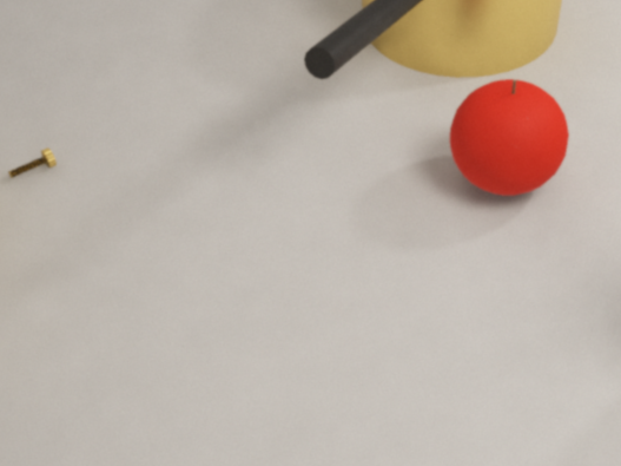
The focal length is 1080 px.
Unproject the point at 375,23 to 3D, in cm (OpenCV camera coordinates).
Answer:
(4.3, -14.0, 71.9)

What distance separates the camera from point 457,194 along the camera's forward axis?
29.73 inches

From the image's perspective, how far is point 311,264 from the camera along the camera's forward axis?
2.333 feet

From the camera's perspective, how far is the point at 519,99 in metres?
0.709

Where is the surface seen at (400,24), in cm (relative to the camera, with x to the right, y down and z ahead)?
(7.0, -16.4, 84.3)

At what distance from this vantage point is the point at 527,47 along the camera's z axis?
0.851 meters

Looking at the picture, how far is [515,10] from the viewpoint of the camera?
0.816m

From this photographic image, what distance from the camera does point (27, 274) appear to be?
71.6 centimetres

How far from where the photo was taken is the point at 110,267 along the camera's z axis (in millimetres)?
717

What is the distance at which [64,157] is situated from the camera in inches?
31.60

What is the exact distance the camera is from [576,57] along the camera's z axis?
0.868 m

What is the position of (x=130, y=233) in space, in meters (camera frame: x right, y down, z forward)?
(-0.123, 0.000, 0.741)
